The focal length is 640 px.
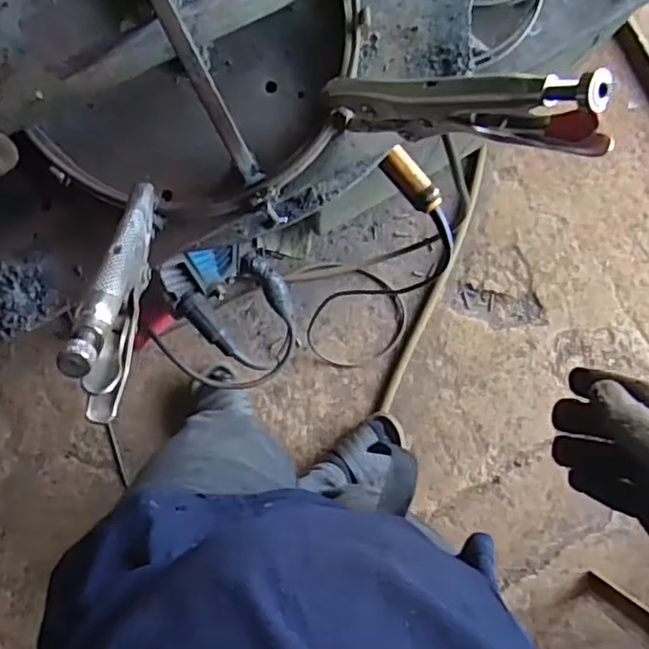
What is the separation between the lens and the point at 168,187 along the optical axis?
0.416 meters

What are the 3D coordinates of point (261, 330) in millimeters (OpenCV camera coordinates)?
(-123, 12, 1242)

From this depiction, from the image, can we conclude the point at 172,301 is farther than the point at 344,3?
Yes

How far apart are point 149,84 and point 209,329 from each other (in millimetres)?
480

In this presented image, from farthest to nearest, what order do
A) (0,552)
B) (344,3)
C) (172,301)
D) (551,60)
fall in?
(0,552)
(172,301)
(551,60)
(344,3)

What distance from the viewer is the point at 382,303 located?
124.5 centimetres

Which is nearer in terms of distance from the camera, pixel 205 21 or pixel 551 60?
pixel 205 21

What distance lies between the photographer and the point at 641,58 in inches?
49.88

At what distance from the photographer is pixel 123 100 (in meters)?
0.422

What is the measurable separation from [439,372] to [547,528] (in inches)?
14.46

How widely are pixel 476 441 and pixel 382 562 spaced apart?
0.994 meters

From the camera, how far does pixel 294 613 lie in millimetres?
259

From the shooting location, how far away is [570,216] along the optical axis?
4.171 feet

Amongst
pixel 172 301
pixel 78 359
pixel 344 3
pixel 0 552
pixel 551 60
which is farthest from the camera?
pixel 0 552

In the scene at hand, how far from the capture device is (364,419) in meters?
1.240

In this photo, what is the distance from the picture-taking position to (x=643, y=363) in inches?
49.03

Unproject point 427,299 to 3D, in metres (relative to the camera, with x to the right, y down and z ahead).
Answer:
(0.201, -0.049, 1.249)

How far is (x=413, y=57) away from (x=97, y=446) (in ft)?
3.369

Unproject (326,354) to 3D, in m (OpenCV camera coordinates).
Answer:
(0.004, 0.059, 1.245)

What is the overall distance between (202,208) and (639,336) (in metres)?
1.101

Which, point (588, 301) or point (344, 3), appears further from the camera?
point (588, 301)

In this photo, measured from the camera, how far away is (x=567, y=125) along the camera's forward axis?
281mm

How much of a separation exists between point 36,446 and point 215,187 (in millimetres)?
990
